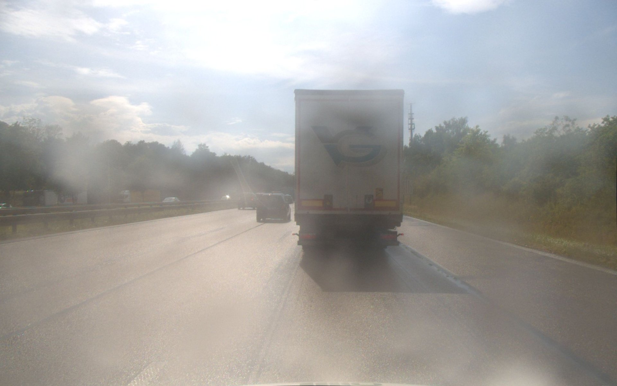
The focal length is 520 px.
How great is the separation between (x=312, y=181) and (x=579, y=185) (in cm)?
2277

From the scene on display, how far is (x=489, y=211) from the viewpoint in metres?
39.8

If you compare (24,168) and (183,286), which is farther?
(24,168)

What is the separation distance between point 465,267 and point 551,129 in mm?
27913

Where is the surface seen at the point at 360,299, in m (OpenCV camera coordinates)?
(0.67, 1.50, 7.44)

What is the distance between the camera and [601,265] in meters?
11.4

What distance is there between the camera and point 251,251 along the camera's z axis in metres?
13.4

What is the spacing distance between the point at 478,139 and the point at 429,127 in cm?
5105

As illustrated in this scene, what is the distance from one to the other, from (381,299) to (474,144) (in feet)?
181

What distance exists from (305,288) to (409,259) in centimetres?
401

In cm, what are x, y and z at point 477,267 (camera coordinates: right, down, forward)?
(342, 155, 1085)

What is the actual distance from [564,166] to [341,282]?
28741mm

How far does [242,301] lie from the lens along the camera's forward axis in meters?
7.26

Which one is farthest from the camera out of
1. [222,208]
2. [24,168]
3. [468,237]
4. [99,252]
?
[24,168]

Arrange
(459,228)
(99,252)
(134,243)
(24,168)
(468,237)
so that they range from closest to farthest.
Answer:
(99,252) → (134,243) → (468,237) → (459,228) → (24,168)

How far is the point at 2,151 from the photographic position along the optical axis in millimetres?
66354

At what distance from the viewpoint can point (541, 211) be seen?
31405 mm

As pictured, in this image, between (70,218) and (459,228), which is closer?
(70,218)

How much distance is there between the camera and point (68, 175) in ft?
246

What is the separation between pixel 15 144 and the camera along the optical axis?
66709 mm

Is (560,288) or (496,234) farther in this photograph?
(496,234)

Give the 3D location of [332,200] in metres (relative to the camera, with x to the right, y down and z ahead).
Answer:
(0.43, 0.24, 12.19)

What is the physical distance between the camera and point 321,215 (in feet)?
39.9
